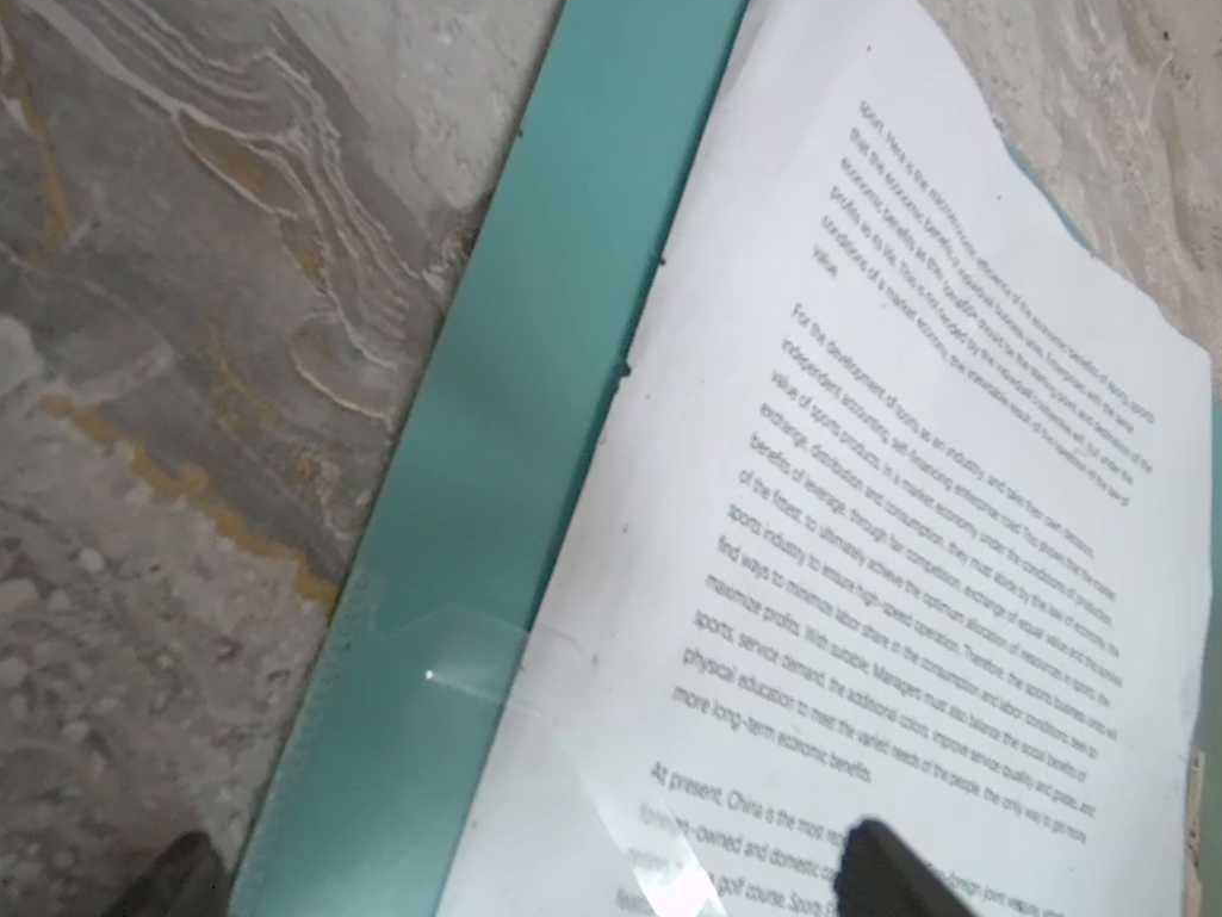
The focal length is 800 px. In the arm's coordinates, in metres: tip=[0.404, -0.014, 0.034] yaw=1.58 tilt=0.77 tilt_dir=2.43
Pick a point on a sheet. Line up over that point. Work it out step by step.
Sheet: at (881, 588)
Where the gripper would land: (433, 811)
Error right in the image ≈ 0.104 m
Error up in the image ≈ 0.022 m
Image right, in the arm's axes = (cos(yaw), sin(yaw)) = (cos(1.58), sin(1.58)) = (-0.009, 1.000)
Image up, in the arm's axes = (-sin(yaw), cos(yaw)) = (-1.000, -0.009)
Move = error right · image right + error up · image up = 0.104 · (-0.009, 1.000) + 0.022 · (-1.000, -0.009) = (-0.023, 0.104) m
Goal = tip + move = (0.404, -0.014) + (-0.023, 0.104) = (0.381, 0.090) m
Length of the move = √((-0.023)² + 0.104²) = 0.107 m
Already lined up (within 0.02 m)? 0.107 ≥ 0.02, so no
